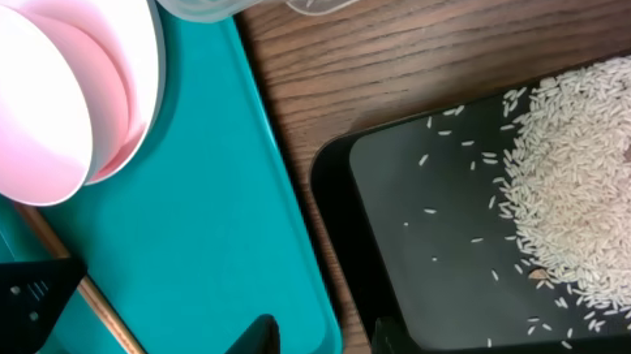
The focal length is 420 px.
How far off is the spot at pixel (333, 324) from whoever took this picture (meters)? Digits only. 0.269
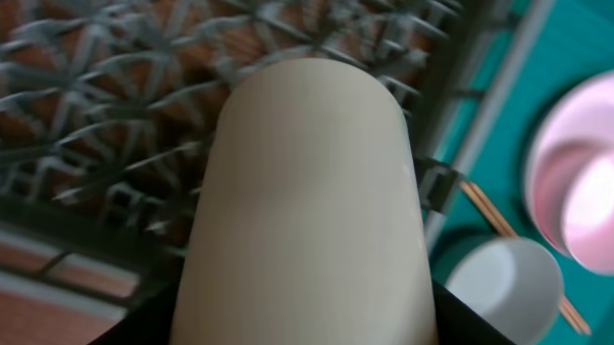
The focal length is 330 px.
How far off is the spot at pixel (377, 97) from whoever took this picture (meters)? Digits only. 0.099
